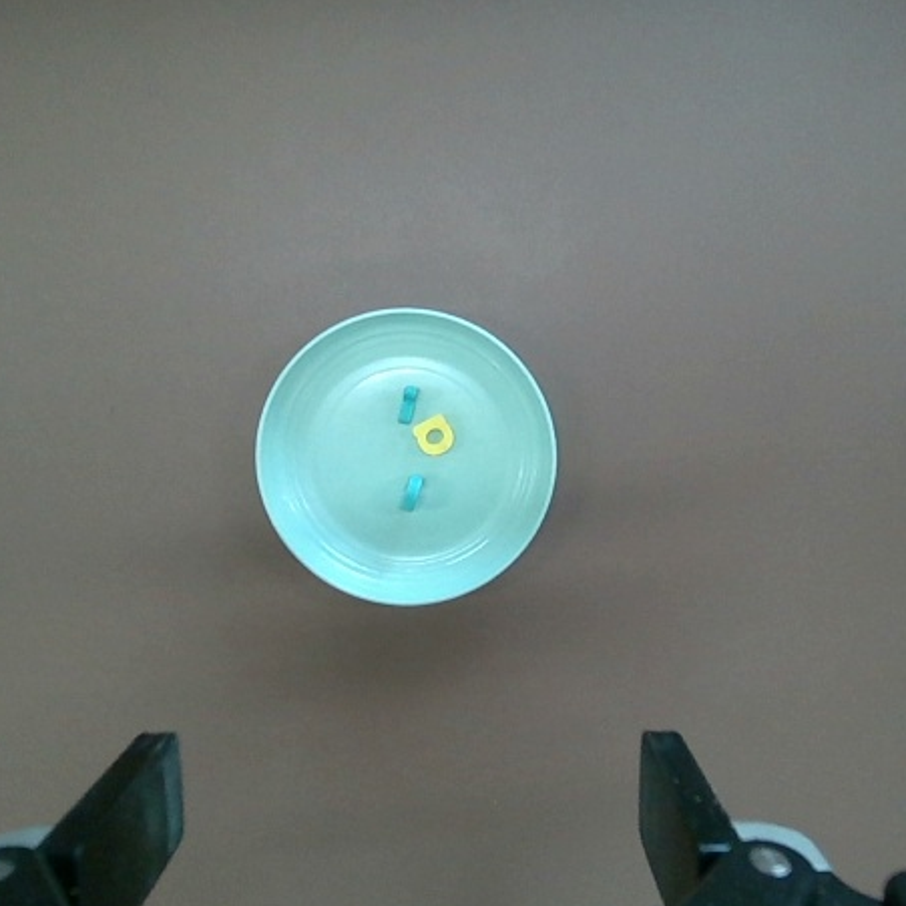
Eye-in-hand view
- Check whether the width of the plain mint-green plate located at x=338, y=457 is under 10 centimeters. Write 1 for yes and 0 for no.
- 0
